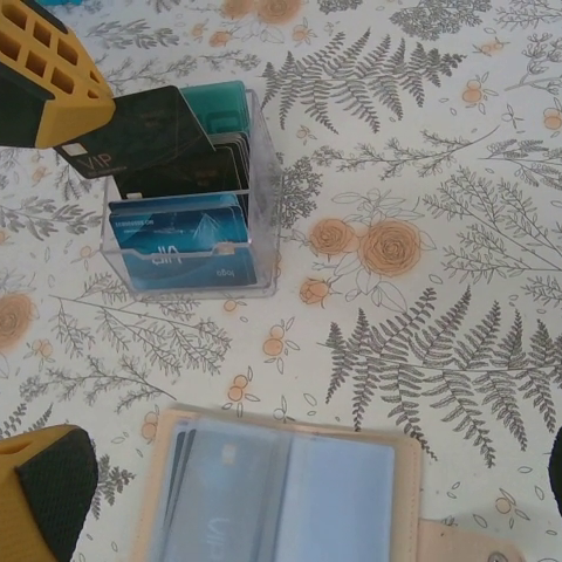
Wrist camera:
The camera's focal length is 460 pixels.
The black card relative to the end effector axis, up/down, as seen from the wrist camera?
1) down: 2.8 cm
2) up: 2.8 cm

2

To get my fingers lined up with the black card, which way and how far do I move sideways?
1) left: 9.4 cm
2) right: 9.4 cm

1

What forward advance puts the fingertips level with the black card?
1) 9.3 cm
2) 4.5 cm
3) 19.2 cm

3

